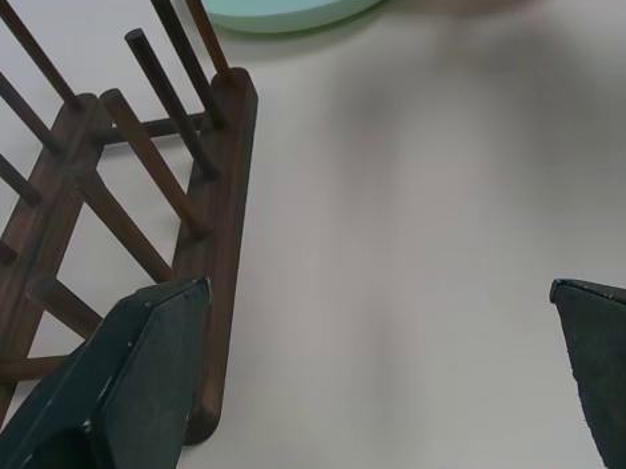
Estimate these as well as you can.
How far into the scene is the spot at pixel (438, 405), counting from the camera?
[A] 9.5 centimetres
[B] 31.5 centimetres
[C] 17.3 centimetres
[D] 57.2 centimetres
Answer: [C]
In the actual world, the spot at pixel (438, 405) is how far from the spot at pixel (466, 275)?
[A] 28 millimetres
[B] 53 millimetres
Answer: [B]
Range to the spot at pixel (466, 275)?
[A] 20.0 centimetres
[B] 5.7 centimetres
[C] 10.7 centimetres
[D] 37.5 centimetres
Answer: [A]
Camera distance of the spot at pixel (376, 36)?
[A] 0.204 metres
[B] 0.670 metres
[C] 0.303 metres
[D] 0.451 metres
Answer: [C]
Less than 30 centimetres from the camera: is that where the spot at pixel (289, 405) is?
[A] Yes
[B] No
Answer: [A]
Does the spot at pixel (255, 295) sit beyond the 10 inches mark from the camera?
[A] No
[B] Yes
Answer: [A]
